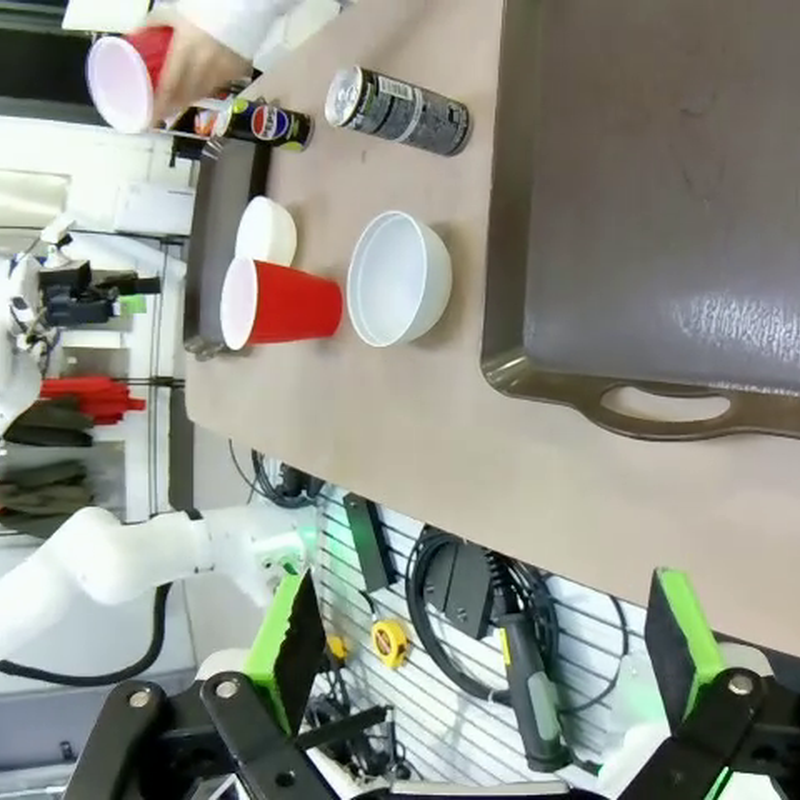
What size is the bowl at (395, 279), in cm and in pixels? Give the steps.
Physical size: about 11.4 cm
Edges: (398, 210), (398, 342)
Size in the image = 342 - 210 = 132 px
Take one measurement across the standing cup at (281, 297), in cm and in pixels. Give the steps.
Physical size: about 7.8 cm
Edges: (281, 265), (281, 342)
Size in the image = 342 - 265 = 77 px
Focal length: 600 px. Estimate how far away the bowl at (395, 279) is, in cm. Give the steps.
Distance = focal length * physical size / size in the image = 600 * 11.4 / 132 = 51.8 cm
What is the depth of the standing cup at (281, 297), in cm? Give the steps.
Distance = focal length * physical size / size in the image = 600 * 7.8 / 77 = 60.8 cm
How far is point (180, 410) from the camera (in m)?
3.818
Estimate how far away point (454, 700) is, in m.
0.726
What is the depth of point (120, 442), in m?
3.554
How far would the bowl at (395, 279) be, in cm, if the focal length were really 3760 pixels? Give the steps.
Distance = focal length * physical size / size in the image = 3760 * 11.4 / 132 = 324.7 cm
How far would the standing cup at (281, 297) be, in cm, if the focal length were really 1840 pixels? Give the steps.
Distance = focal length * physical size / size in the image = 1840 * 7.8 / 77 = 186.4 cm
